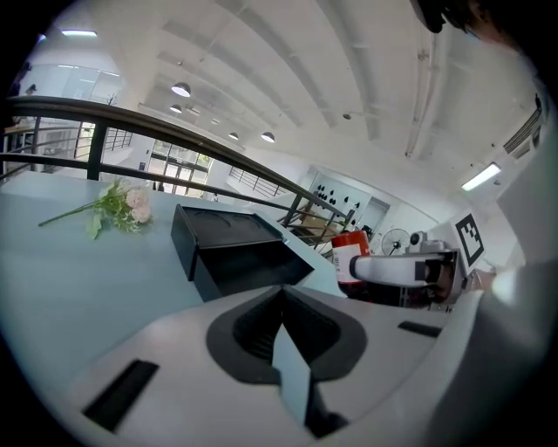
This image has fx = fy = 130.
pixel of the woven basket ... Not in the image.
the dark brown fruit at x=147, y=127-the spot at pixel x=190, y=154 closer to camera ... Not visible.
the box at x=231, y=250 z distance from camera ... 0.23 metres.
